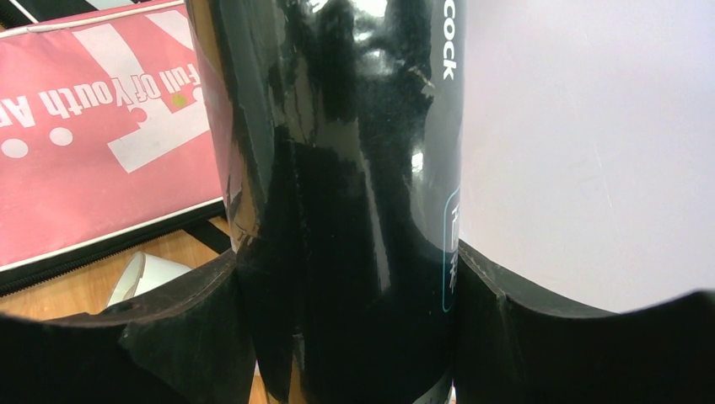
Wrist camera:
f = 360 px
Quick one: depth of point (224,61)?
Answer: approximately 6.8 centimeters
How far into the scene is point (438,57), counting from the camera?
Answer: approximately 7.0 centimeters
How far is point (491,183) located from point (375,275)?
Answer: approximately 53.0 centimeters
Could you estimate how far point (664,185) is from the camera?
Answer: approximately 43.4 centimeters
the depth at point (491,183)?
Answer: approximately 56.4 centimeters
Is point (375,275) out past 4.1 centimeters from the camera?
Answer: yes
